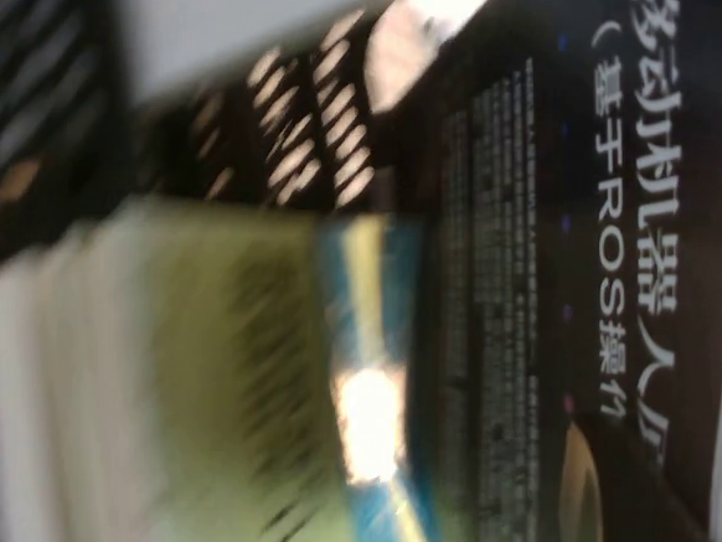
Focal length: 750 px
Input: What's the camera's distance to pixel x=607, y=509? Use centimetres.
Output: 8 centimetres
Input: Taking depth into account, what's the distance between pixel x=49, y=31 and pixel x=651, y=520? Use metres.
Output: 0.25 metres
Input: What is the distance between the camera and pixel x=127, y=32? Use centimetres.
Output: 25 centimetres
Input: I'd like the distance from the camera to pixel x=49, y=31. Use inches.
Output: 10 inches
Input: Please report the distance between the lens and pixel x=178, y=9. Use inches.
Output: 9 inches
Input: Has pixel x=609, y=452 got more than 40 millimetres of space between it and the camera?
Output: Yes
